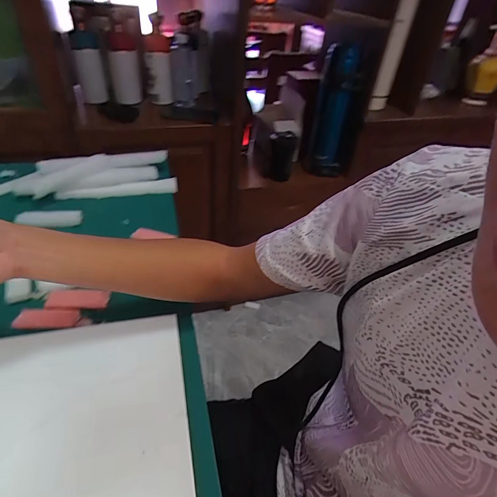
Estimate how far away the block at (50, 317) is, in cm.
46.7
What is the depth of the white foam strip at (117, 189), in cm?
73.2
